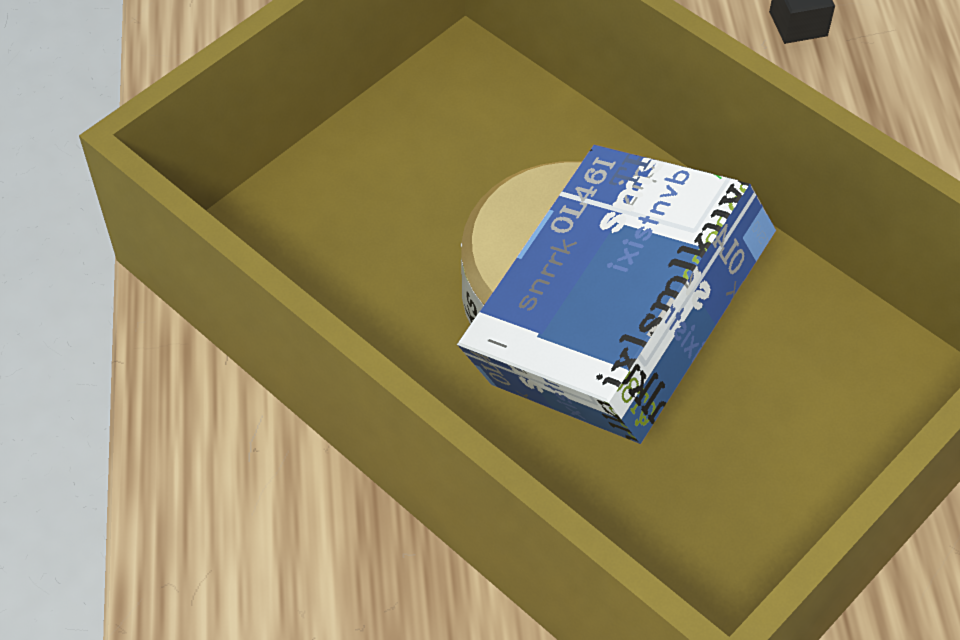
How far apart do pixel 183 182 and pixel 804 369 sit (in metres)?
0.25

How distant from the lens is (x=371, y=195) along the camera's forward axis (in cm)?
67.0

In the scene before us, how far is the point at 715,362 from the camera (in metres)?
0.62

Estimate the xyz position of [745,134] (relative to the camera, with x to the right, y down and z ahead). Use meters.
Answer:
(0.103, -0.072, 0.637)

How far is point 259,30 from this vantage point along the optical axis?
2.044 feet

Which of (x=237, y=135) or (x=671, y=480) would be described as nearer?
(x=671, y=480)

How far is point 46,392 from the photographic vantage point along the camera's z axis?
4.639ft

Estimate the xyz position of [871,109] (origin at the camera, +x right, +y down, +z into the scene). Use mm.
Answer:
(166, -89, 700)

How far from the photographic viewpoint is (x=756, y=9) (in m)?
0.73

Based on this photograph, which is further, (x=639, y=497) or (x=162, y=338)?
(x=162, y=338)

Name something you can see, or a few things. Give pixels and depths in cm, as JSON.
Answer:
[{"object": "cube", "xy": [802, 18], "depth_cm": 71.0}]

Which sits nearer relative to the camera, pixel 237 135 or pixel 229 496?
pixel 229 496

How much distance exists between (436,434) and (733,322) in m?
0.16

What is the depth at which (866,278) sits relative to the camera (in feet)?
2.10

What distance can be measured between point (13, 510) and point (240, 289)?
2.786 ft

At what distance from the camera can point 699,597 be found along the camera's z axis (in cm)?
56.7

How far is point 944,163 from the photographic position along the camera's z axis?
0.68 m

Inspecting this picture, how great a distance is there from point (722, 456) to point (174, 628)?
20.4 centimetres
